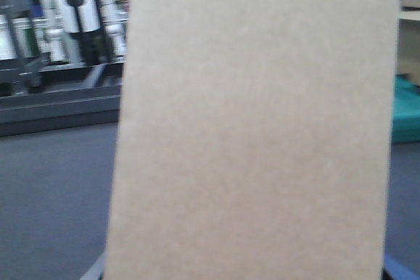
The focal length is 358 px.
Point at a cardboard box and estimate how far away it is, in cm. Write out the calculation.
Pixel: (246, 181)
Endpoints: (115, 165), (386, 183)
Apparent size = √((386 − 115)² + (183 − 165)²) = 272 px
Physical size ≈ 5.7 cm
Depth = focal length × physical size ÷ apparent size = 358 × 5.7 ÷ 272 = 7.5 cm
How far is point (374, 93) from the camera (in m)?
0.075
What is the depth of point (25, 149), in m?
0.973
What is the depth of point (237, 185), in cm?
7.5
